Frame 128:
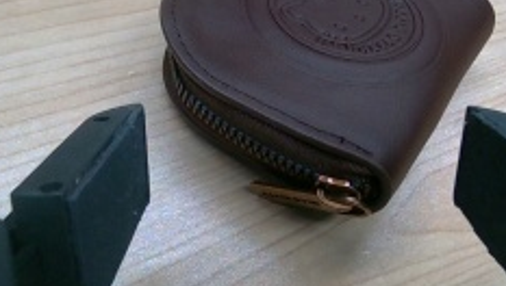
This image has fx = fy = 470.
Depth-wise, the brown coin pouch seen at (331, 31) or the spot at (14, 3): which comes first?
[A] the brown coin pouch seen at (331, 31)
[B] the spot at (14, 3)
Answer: A
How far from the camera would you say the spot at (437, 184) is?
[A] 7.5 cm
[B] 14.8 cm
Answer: B
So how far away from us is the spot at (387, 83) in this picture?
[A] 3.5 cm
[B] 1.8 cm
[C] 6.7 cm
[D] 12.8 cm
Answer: D
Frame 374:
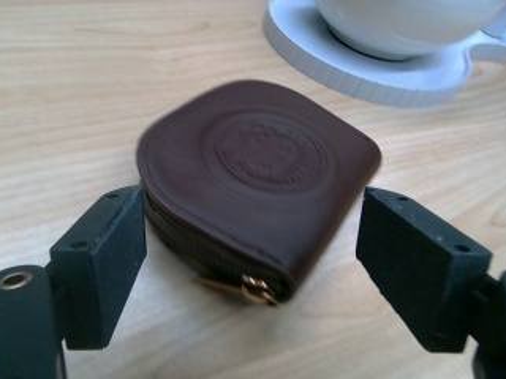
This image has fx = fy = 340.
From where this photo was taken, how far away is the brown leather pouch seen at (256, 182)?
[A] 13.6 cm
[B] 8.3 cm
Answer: A
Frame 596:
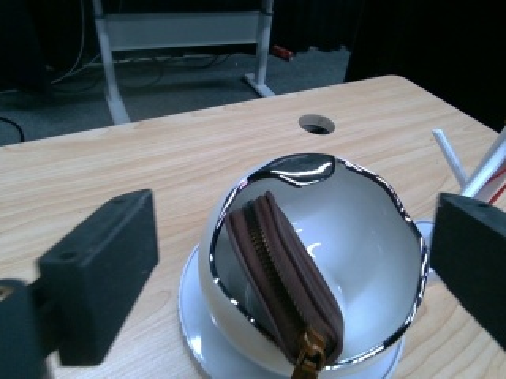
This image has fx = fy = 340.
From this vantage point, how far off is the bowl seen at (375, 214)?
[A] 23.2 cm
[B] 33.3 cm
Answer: A
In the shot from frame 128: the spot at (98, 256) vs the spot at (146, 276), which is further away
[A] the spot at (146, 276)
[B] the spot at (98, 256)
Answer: A
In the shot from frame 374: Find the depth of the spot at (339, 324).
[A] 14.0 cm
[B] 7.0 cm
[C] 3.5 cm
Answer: A
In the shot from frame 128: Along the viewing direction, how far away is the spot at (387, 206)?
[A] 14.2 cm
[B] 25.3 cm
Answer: A
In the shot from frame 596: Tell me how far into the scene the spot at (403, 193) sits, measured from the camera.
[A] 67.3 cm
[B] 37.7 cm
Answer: B
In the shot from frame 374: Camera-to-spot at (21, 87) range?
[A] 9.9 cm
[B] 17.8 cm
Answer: B
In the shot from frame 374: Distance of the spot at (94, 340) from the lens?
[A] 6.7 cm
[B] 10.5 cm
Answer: A
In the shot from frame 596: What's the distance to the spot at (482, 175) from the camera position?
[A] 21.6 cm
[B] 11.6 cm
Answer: A
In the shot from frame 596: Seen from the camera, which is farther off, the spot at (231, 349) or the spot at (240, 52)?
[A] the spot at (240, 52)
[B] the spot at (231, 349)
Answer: A
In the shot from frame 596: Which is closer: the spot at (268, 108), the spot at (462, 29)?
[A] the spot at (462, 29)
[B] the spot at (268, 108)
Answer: B
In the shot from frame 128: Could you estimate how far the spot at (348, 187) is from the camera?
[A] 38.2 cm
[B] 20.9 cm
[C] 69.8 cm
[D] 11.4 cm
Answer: D
